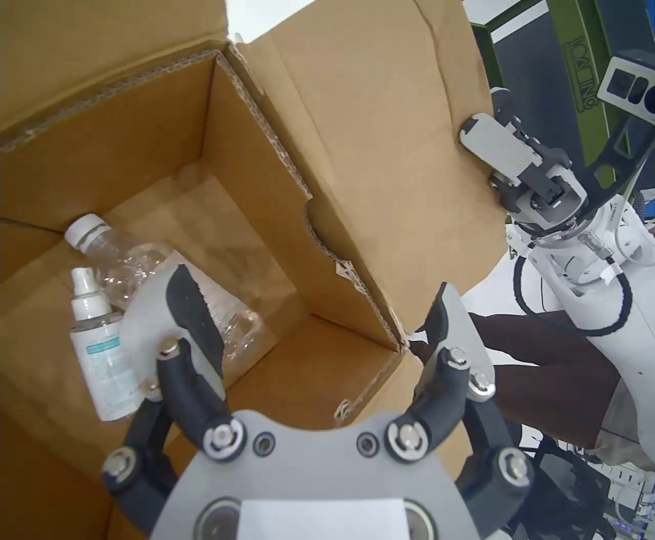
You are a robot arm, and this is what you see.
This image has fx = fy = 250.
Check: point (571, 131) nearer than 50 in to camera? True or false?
true
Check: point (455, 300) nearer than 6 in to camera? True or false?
true
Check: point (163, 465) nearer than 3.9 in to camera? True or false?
true
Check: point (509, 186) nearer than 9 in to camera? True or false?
true
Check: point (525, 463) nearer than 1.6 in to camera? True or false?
false
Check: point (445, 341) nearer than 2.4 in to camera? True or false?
false
